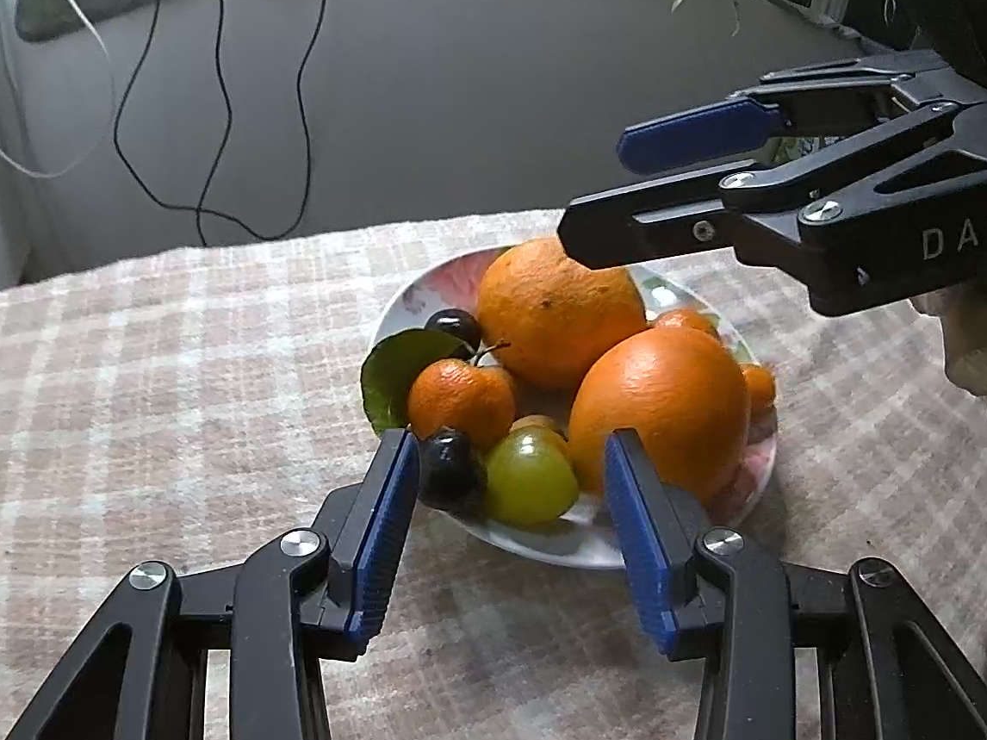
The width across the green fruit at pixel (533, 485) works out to 0.028 m.
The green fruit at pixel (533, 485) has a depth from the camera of 0.159 m.
